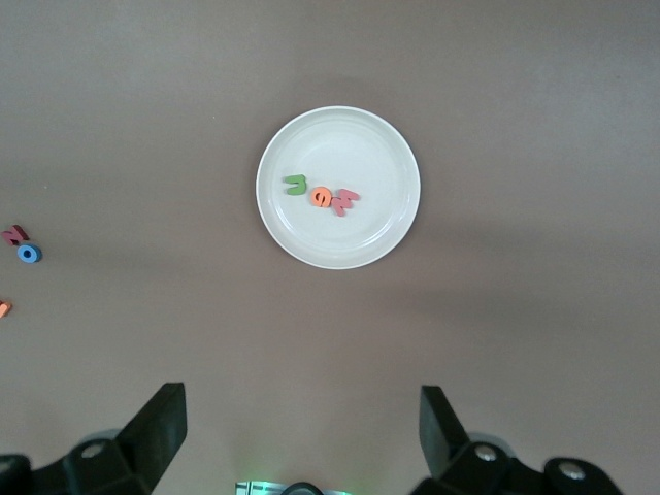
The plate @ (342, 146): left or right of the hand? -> right
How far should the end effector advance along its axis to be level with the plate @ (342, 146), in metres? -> 0.341
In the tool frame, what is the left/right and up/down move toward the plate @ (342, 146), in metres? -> right 0.027 / up 0.146
